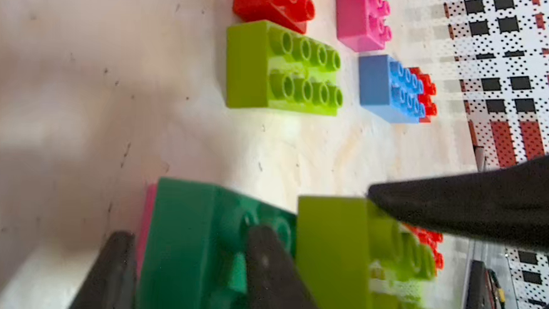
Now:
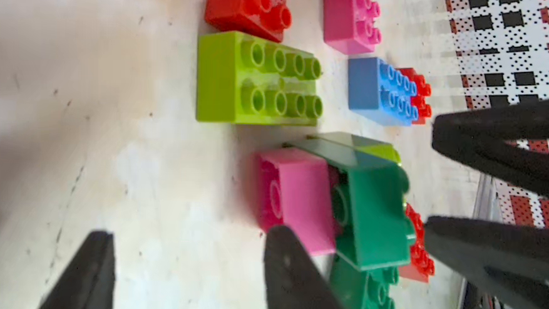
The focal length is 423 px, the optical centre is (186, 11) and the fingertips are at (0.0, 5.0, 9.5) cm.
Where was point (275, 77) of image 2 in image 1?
[300, 66]
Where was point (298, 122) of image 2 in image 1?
[321, 111]
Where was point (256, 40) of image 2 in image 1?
[284, 30]
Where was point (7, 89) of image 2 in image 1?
[64, 66]
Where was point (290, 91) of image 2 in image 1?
[315, 81]
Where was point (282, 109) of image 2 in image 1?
[308, 97]
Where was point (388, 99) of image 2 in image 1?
[398, 95]
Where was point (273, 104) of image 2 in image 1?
[300, 91]
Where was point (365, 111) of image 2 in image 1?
[375, 107]
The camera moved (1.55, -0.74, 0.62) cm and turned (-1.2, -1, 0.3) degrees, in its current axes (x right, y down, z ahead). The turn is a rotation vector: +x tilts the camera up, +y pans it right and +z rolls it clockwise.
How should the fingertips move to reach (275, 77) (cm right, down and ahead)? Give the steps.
Match in image 1: (300, 66)
Lens distortion: small
With the camera's turn undone = (300, 66) rotated by (1.2, 1, -0.3) degrees = (308, 57)
Shift in x = 308 - 275 = 33 px
Pixels from centre = 308 - 186 = 122 px
Depth = (focal length * move right - pixels from centre * move ahead) / shift = (423 * 1.55 - 122 * 0.62) / 33 = (655.65 - 75.64) / 33 = 580.01 / 33 = 17.6 cm
Right of the camera = (x - centre x) * depth / focal length = (275 - 186) * 17.6 / 423 = 3.7 cm
Down from the camera = (y - centre y) * depth / focal length = (77 - 11) * 17.6 / 423 = 2.7 cm
Offset = (right, down, depth) - fingertips = (3.7, 2.7, 17.6) - (0.0, 5.0, 9.5) = (3.7, -2.3, 8.1) cm
Would closing now pinch that exact spot? no
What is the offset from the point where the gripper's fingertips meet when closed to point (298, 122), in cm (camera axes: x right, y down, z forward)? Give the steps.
Match in image 1: (321, 111)
Lens distortion: small
With the camera's turn undone = (321, 111) rotated by (1.2, 1, -0.3) degrees = (329, 102)
Shift in x = 329 - 298 = 31 px
Pixels from centre = 329 - 186 = 143 px
Depth = (focal length * move right - pixels from centre * move ahead) / shift = (423 * 1.55 - 143 * 0.62) / 31 = (655.65 - 88.66) / 31 = 566.99 / 31 = 18.3 cm
Right of the camera: about 4.9 cm
Down from the camera: about 4.5 cm
Offset = (right, down, depth) - fingertips = (4.9, 4.5, 18.3) - (0.0, 5.0, 9.5) = (4.9, -0.5, 8.8) cm
Would closing now pinch that exact spot? no
